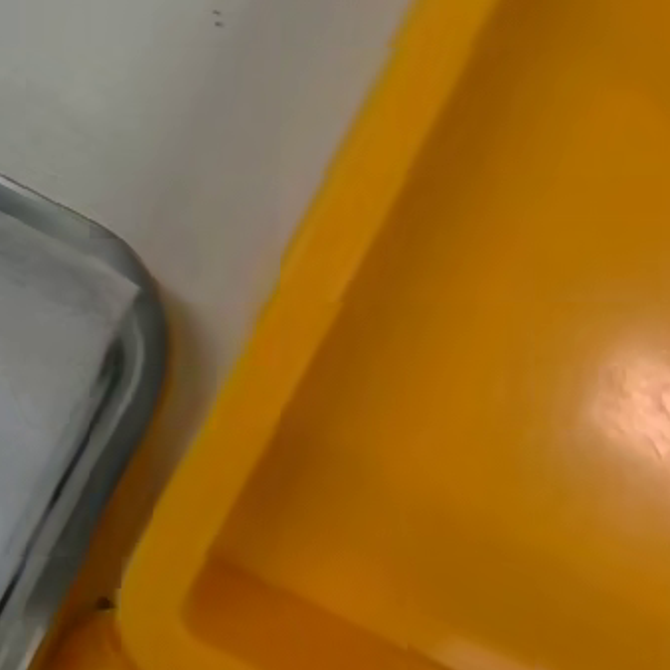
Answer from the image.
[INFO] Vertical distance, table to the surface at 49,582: 23 millimetres
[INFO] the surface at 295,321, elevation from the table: 58 millimetres
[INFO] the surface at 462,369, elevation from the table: 0 millimetres
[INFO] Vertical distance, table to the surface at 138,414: 27 millimetres
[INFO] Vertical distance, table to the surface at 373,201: 55 millimetres
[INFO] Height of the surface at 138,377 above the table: 28 millimetres
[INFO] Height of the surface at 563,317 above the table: 0 millimetres
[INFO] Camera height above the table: 252 millimetres
